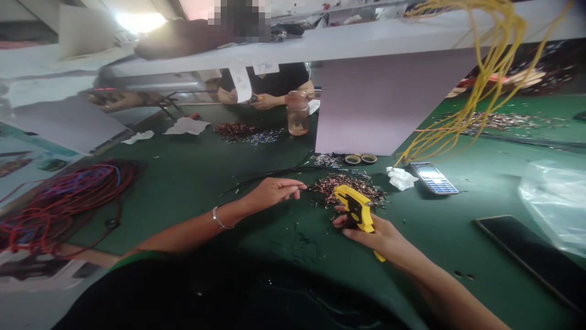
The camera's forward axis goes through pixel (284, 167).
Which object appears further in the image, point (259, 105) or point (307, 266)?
point (259, 105)

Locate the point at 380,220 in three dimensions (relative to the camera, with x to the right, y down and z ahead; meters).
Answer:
(0.165, 0.122, 0.249)

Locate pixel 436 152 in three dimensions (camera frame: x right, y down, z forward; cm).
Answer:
(40.7, -5.2, 38.8)

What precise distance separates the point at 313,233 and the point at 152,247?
0.305m

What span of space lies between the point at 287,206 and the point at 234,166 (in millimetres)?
262

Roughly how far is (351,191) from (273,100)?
0.680 meters

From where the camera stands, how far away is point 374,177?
1.350 ft

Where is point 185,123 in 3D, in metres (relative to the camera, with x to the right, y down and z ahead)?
(-0.488, -0.285, 0.716)

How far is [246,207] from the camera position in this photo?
0.269 metres

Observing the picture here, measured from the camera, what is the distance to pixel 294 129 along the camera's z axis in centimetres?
55.0

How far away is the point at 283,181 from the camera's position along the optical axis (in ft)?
0.965

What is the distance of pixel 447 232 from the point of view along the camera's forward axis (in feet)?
0.985

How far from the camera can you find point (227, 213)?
27.0 centimetres

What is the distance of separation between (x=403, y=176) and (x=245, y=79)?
46.1cm

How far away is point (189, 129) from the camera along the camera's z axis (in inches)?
26.85

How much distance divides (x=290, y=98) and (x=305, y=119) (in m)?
0.110

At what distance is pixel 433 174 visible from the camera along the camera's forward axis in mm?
386

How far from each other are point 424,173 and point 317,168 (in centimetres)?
28.5

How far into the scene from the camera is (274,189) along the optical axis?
276 millimetres
